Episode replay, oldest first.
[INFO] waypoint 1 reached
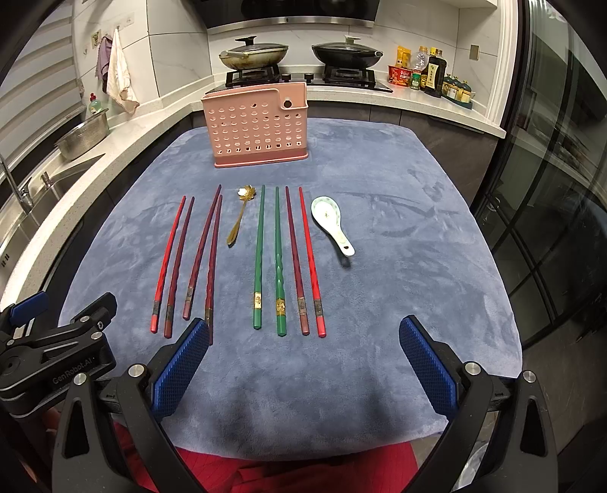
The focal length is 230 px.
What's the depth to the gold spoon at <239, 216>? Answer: 32.8cm.
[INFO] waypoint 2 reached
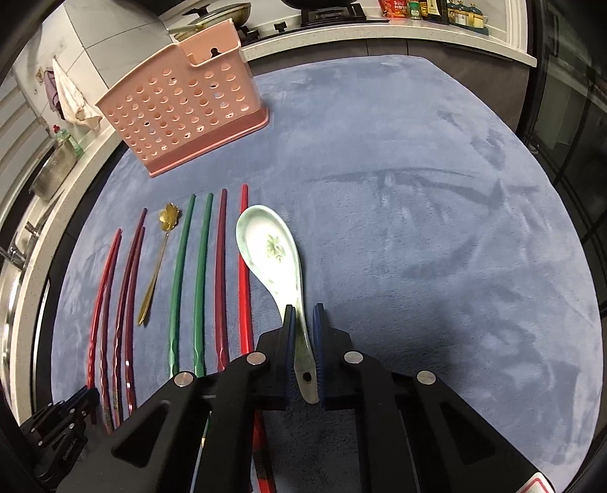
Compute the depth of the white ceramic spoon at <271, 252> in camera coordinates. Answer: 15.1cm.
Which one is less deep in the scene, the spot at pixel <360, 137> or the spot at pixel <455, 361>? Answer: The spot at pixel <455, 361>.
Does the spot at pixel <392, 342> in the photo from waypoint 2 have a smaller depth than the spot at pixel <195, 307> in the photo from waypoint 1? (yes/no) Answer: Yes.
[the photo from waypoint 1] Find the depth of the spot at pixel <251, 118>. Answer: 35.0cm.
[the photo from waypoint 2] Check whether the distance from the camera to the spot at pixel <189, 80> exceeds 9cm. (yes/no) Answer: Yes.
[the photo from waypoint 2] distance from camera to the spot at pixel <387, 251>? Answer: 13.9cm.
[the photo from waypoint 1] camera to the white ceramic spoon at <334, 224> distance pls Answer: 30.6cm.
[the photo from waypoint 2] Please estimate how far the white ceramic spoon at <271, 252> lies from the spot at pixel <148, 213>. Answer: 18.6cm.
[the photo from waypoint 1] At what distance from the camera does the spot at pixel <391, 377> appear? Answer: 18.9cm.
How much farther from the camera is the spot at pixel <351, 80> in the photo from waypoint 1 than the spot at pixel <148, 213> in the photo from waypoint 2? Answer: 56.1cm.
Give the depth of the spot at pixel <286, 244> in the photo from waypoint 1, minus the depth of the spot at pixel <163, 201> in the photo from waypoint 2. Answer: 6.6cm.
